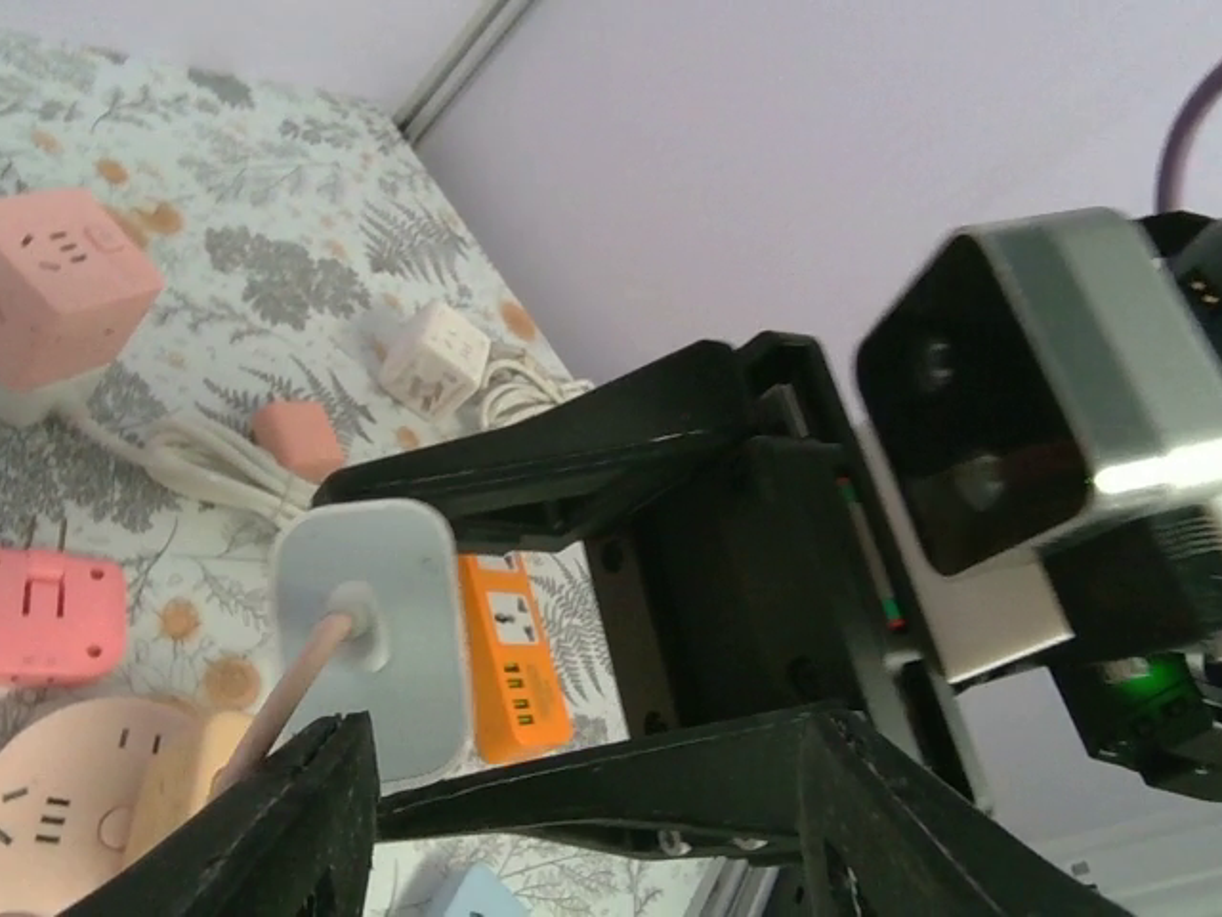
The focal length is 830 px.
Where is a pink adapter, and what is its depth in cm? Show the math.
Position in the image: (33, 610)
Edges: (29, 685), (34, 549)
Size in pixels = √((34 − 29)² + (685 − 549)²) = 136 px
Real size ≈ 5.7 cm
Depth = focal length × real size / size in pixels = 830 × 5.7 / 136 = 34.8 cm
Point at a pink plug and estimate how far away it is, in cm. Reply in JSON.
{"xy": [44, 285], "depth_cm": 33.3}
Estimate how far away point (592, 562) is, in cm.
20.1
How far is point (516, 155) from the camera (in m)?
0.832
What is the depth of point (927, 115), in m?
0.657
